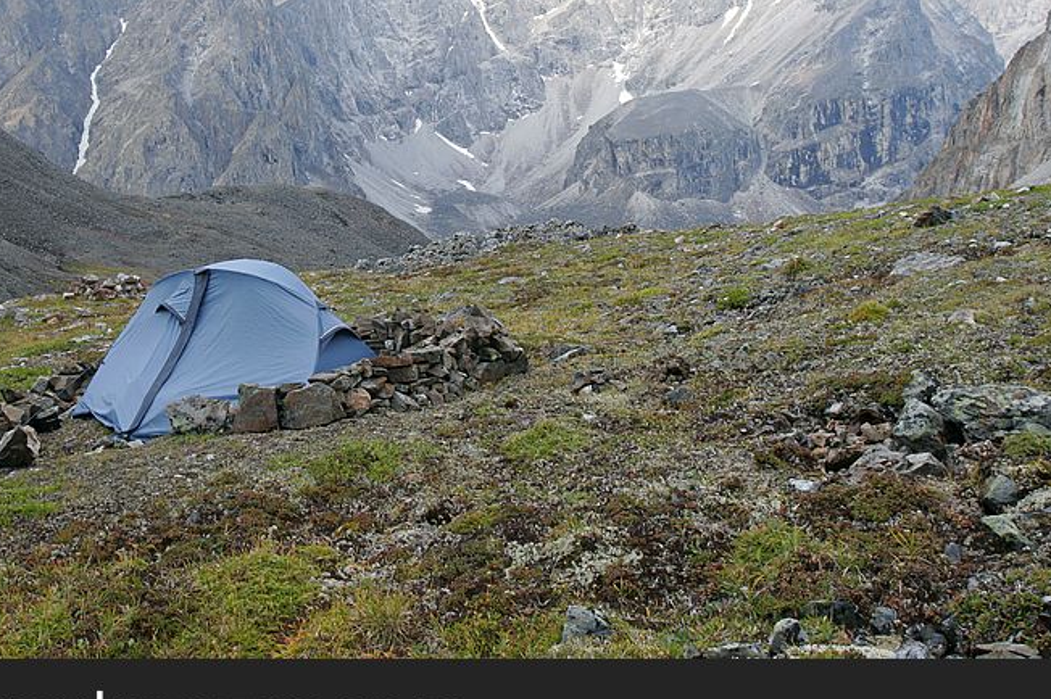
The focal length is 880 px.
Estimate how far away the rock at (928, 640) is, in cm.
719.1
